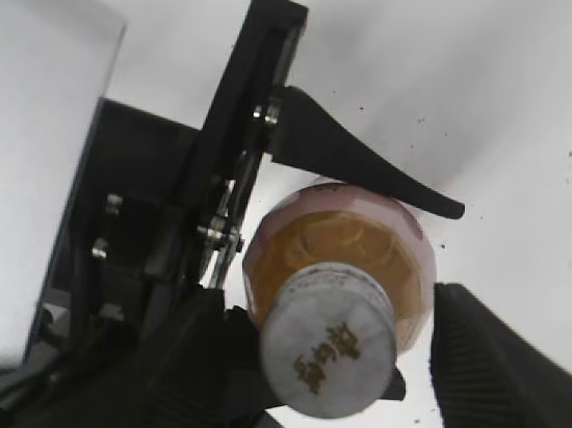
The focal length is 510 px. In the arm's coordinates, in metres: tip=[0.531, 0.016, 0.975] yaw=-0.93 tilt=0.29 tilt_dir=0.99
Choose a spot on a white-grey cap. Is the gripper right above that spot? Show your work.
White-grey cap: pixel (328, 341)
Going straight down, the gripper lands at: (330, 325)
Offset right in the picture ≈ 0.001 m
Offset up in the picture ≈ 0.002 m
Picture right, in the arm's axes = (cos(yaw), sin(yaw)) = (cos(-0.93), sin(-0.93)) = (0.598, -0.802)
Picture up, in the arm's axes = (-sin(yaw), cos(yaw)) = (0.802, 0.598)
Move = offset right * picture right + offset up * picture up = 0.001 * (0.598, -0.802) + 0.002 * (0.802, 0.598) = (0.002, 0.000) m
Target = tip + move = (0.531, 0.016) + (0.002, 0.000) = (0.533, 0.016) m
Length of the move = sqrt(0.002^2 + 0.000^2) = 0.002 m
Lined up (within 0.02 m)? 0.002 < 0.02, so yes
